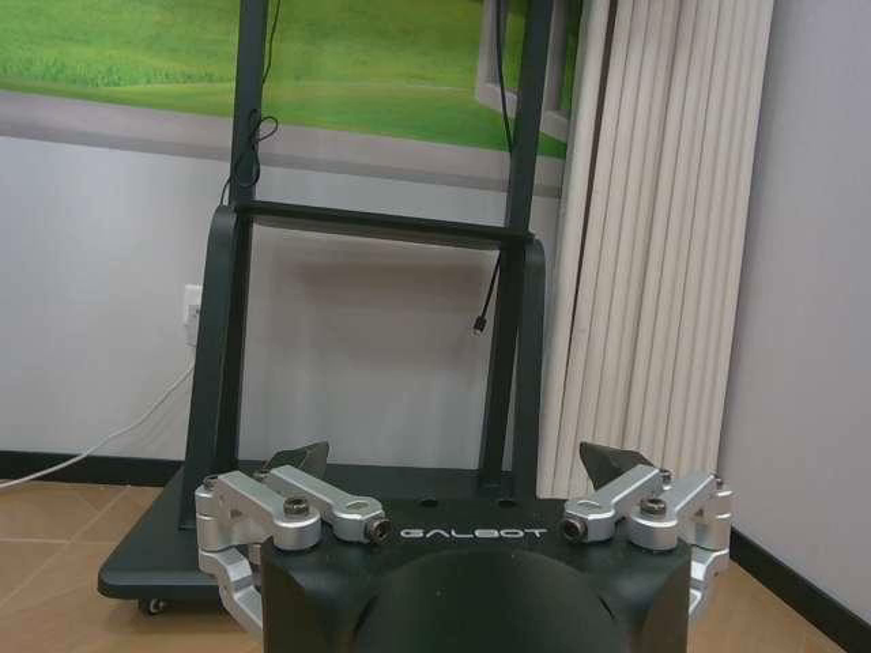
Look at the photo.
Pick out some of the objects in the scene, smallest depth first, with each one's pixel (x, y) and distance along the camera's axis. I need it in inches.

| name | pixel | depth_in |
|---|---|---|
| black rolling TV stand | [157, 559] | 28.2 |
| black cable | [255, 136] | 37.1 |
| beige curtain | [656, 180] | 40.3 |
| white power plug | [192, 294] | 42.6 |

